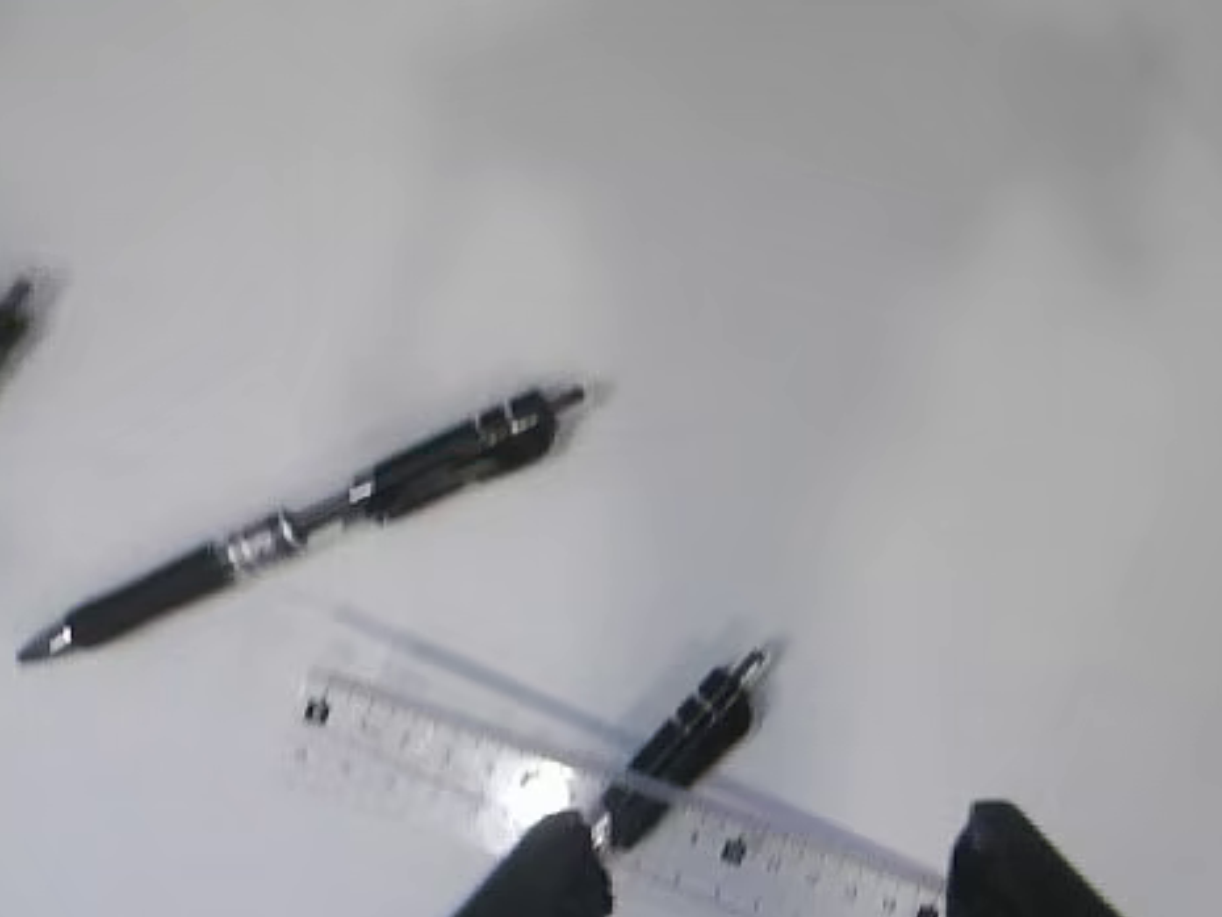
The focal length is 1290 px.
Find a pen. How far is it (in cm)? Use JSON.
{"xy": [511, 437], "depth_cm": 29.6}
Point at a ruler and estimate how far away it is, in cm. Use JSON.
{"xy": [411, 760], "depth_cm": 29.5}
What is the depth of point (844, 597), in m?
0.306
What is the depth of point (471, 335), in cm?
30.4
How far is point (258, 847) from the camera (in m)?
0.313
